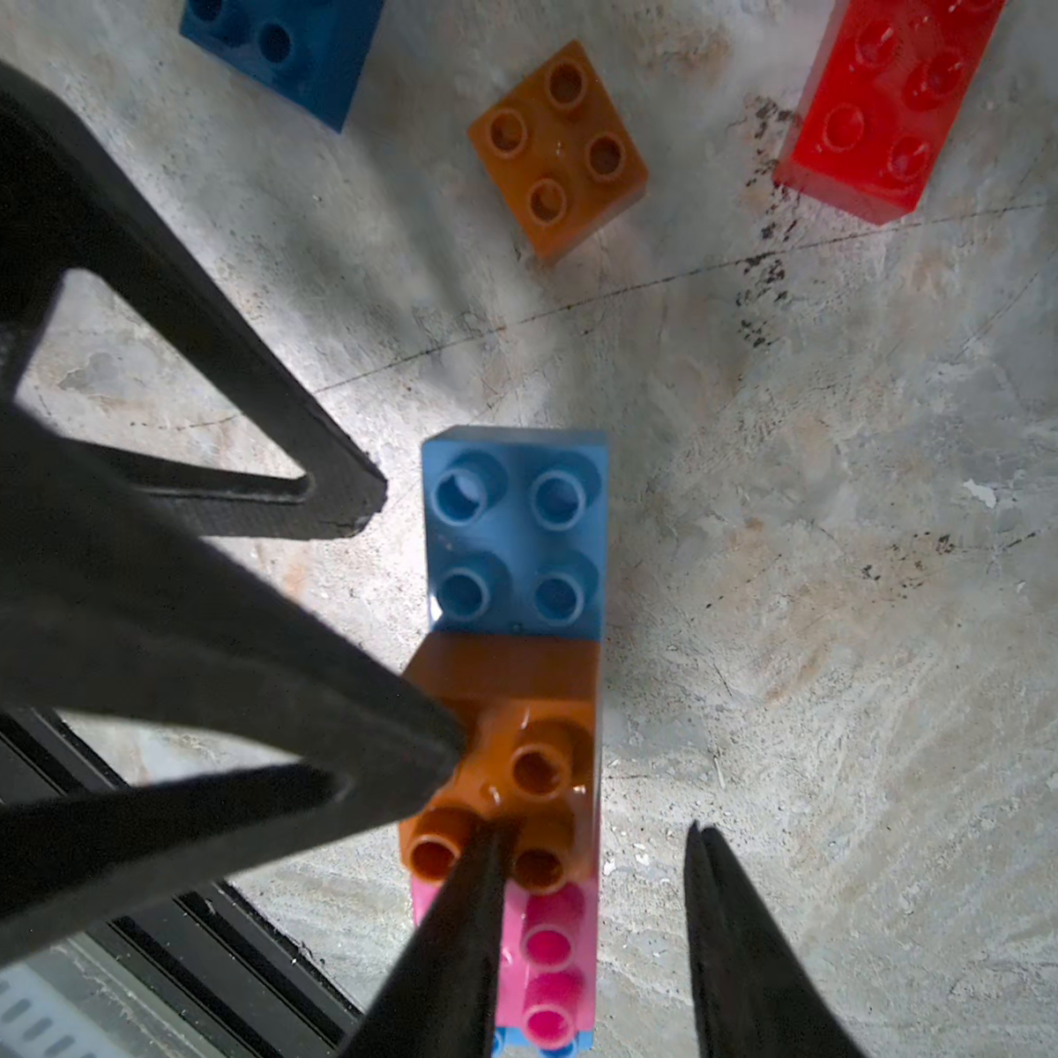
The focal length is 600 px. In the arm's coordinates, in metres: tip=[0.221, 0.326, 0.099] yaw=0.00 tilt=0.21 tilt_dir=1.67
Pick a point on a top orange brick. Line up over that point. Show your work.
Top orange brick: at (526, 723)
Going straight down, the gripper lands at: (580, 863)
Gap right in the image ≈ -0.008 m
Gap up in the image ≈ 0.025 m
Image right, in the arm's axes = (cos(yaw), sin(yaw)) = (cos(0.00), sin(0.00)) = (1.000, 0.000)
Image up, in the arm's axes = (-sin(yaw), cos(yaw)) = (0.000, 1.000)
Move = gap right × image right + gap up × image up = -0.008 × (1.000, 0.000) + 0.025 × (0.000, 1.000) = (-0.008, 0.025) m
Goal = tip + move = (0.221, 0.326) + (-0.008, 0.025) = (0.213, 0.351) m
Length of the move = √((-0.008)² + 0.025²) = 0.026 m
Lined up before moving (within 0.02 m)? 0.026 ≥ 0.02, so no
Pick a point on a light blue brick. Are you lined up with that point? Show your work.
Light blue brick: at (514, 531)
Going straight down, the gripper lands at: (580, 863)
Gap right in the image ≈ -0.011 m
Gap up in the image ≈ 0.047 m
Image right, in the arm's axes = (cos(yaw), sin(yaw)) = (cos(0.00), sin(0.00)) = (1.000, 0.000)
Image up, in the arm's axes = (-sin(yaw), cos(yaw)) = (0.000, 1.000)
Move = gap right × image right + gap up × image up = -0.011 × (1.000, 0.000) + 0.047 × (0.000, 1.000) = (-0.011, 0.047) m
Goal = tip + move = (0.221, 0.326) + (-0.011, 0.047) = (0.210, 0.373) m
Length of the move = √((-0.011)² + 0.047²) = 0.048 m
Lined up (within 0.02 m)? 0.048 ≥ 0.02, so no
